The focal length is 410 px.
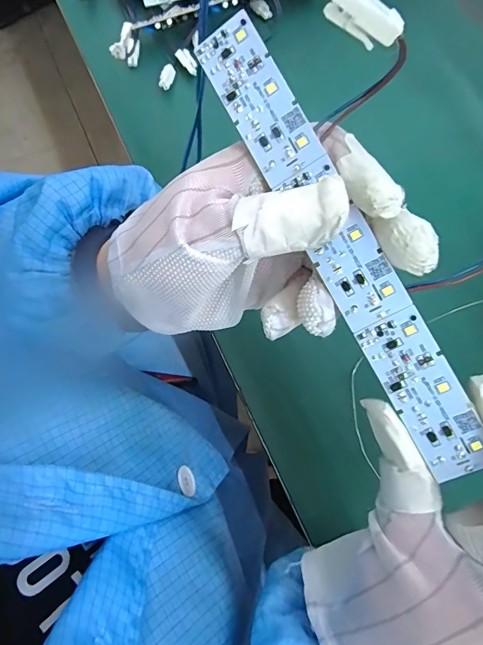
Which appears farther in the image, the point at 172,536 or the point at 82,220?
the point at 172,536

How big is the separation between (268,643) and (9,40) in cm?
185.6

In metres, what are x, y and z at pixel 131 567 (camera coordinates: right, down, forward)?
(-0.056, 0.124, 0.213)

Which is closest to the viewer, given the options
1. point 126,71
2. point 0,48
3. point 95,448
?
point 95,448

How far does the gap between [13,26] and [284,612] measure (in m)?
1.911

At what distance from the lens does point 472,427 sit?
0.514ft

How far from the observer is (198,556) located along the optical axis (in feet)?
0.796

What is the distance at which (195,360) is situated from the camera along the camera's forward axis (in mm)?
462

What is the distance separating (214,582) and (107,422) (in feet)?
0.353

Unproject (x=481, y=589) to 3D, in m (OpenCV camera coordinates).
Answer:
(0.079, 0.088, 0.145)

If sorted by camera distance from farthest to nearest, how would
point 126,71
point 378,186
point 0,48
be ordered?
point 0,48 → point 126,71 → point 378,186

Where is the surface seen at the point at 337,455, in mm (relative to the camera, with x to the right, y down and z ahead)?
(64, 88, 284)

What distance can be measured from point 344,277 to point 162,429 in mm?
176

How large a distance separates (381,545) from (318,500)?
0.363 feet

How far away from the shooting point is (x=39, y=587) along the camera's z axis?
0.198 metres

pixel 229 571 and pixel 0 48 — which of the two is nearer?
pixel 229 571

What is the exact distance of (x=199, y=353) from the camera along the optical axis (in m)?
0.461

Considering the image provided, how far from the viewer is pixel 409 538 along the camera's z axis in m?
0.163

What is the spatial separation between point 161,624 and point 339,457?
141 millimetres

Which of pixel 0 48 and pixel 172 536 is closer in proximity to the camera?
pixel 172 536

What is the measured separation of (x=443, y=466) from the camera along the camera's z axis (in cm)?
16.1

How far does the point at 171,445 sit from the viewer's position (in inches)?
11.03

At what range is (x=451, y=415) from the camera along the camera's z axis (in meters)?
0.158
